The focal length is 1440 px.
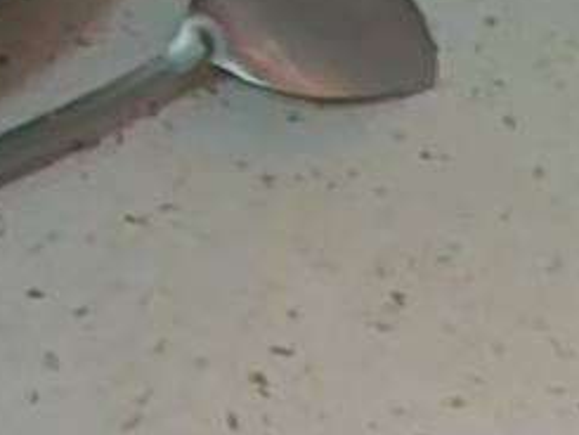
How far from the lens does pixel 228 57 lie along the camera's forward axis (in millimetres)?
593

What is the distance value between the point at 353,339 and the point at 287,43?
0.14m

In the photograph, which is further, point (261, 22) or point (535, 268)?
point (261, 22)

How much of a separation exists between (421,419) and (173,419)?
0.09m

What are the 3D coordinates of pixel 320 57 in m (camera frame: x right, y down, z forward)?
(0.013, -0.067, 0.606)

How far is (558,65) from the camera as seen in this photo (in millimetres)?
598

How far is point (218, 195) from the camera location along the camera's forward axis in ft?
1.92

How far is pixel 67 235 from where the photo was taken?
1.898 ft

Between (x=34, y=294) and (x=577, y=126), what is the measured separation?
0.745ft

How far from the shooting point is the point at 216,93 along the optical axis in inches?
23.61

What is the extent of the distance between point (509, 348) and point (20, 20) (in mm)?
256

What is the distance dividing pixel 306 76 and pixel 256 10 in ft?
0.14

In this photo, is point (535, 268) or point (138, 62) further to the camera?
point (138, 62)

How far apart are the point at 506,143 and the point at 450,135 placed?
0.02 meters

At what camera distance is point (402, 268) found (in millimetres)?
559

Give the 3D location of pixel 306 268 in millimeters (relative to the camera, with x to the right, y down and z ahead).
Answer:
(7, 20, 562)

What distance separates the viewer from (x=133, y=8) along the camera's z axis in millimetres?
628

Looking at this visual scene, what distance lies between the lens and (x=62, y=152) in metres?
0.59

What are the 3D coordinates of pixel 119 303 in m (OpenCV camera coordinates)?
(-0.066, 0.033, 0.565)

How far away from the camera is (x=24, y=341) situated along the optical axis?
55.5cm
